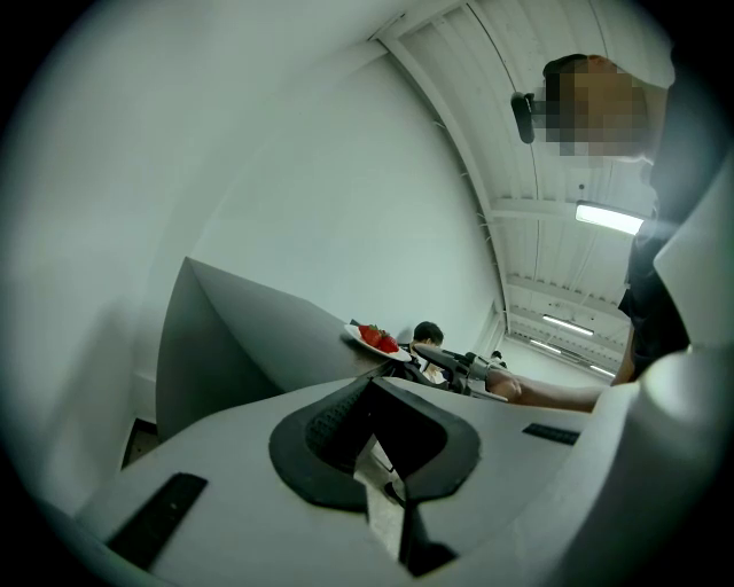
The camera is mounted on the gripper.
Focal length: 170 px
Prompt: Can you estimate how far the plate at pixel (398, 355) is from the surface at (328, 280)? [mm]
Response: 692 millimetres.

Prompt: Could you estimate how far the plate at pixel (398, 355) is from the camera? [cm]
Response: 31.1 centimetres.

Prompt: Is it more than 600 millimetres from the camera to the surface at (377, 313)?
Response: Yes.

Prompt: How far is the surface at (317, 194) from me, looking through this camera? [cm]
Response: 75.6 centimetres.

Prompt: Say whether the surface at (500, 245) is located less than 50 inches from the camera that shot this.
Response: No.

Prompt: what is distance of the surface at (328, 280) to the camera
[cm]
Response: 92.1 centimetres.

